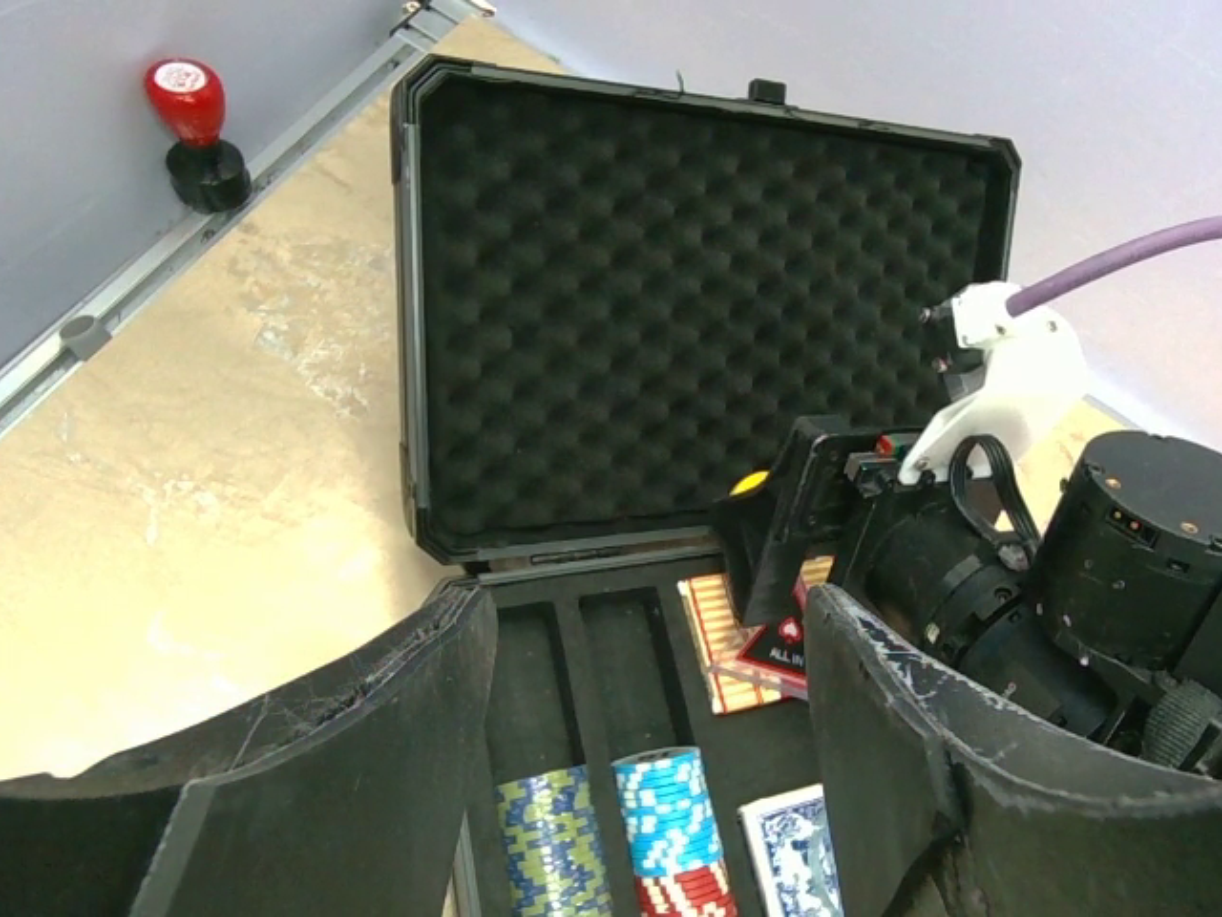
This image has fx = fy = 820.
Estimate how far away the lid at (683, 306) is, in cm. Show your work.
Physical size ~ 21.2 cm
Edges: (655, 539), (710, 97)
Size in the image = sqrt((710 - 655)**2 + (539 - 97)**2) = 445 px
Distance = focal length * physical size / size in the image = 820 * 21.2 / 445 = 39.1 cm
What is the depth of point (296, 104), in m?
0.525
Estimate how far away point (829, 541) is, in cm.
33.5
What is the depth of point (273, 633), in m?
0.374
